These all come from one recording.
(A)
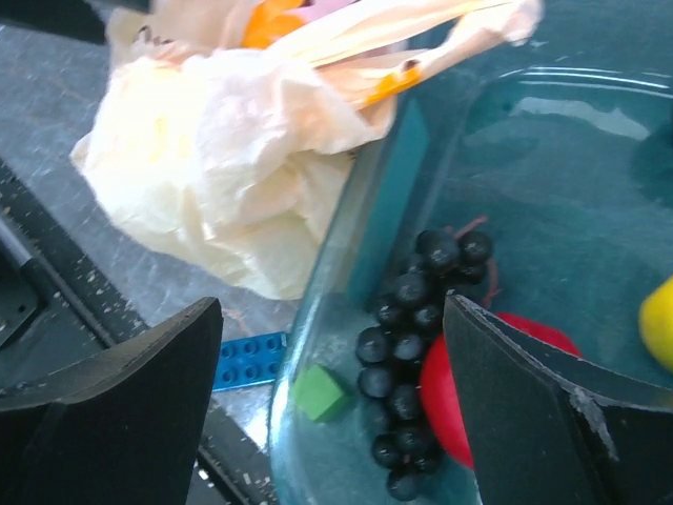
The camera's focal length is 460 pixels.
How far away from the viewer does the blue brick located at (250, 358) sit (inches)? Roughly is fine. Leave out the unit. 12
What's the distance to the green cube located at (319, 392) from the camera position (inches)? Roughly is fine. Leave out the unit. 11
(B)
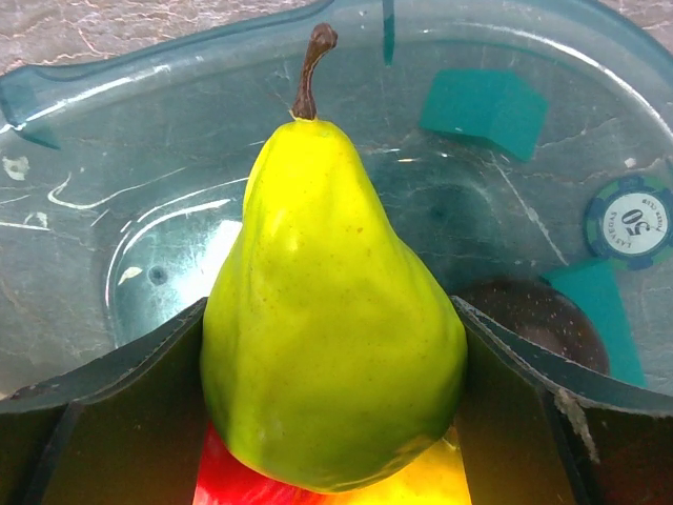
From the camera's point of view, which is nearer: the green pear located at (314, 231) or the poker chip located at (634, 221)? green pear
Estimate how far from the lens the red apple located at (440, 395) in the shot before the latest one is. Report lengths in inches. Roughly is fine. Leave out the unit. 9
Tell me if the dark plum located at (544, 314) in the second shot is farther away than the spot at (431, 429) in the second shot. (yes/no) Yes
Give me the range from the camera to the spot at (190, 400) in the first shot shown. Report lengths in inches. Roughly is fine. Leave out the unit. 5
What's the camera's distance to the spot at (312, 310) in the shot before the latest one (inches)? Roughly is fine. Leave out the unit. 9
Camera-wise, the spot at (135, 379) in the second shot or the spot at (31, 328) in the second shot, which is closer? spot at (135, 379) in the second shot
